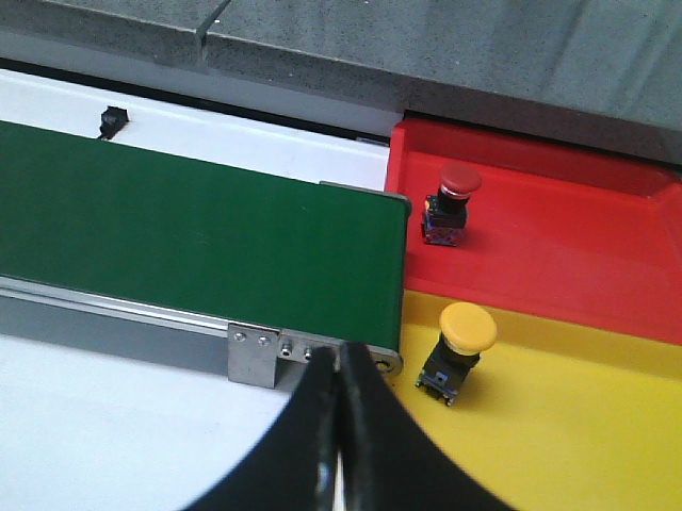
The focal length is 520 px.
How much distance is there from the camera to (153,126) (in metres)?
0.581

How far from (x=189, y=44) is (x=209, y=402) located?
0.373 metres

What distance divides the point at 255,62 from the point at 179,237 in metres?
0.262

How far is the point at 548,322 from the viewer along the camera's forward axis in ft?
1.366

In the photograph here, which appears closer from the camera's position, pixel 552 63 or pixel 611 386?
pixel 611 386

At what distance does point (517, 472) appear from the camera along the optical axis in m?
0.357

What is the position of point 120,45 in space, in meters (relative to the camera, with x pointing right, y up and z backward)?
(-0.230, 0.210, -0.562)

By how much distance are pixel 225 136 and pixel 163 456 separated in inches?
14.05

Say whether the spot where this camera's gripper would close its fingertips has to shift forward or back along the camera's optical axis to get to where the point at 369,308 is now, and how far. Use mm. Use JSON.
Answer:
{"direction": "forward", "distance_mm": 237}

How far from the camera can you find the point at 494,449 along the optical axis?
0.367 m

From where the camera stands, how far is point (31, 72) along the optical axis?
615 mm

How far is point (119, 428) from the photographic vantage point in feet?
1.132

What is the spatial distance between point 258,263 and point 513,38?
461 mm

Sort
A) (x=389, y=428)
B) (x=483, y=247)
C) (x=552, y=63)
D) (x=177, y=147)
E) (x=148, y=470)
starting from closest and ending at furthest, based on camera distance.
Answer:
1. (x=389, y=428)
2. (x=148, y=470)
3. (x=483, y=247)
4. (x=177, y=147)
5. (x=552, y=63)

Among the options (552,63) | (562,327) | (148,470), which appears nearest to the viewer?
(148,470)

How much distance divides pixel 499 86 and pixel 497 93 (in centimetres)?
1.4

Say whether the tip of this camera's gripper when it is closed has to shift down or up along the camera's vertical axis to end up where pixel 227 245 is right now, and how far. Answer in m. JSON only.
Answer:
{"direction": "up", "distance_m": 0.030}

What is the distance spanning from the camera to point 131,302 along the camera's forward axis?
0.333 m

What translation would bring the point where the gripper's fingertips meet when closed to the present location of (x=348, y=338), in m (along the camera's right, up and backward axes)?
(0.004, -0.029, -0.217)

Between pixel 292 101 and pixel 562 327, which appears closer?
pixel 562 327

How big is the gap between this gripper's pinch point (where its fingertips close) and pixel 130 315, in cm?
26.1

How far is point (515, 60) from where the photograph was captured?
0.596 metres

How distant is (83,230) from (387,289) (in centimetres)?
21.5

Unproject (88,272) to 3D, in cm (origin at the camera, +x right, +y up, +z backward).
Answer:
(-16.1, -1.9, -34.3)

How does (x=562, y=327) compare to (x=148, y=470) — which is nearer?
(x=148, y=470)

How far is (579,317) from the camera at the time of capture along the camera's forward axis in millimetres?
420

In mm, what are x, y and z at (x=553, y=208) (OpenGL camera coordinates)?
(231, 37, -564)
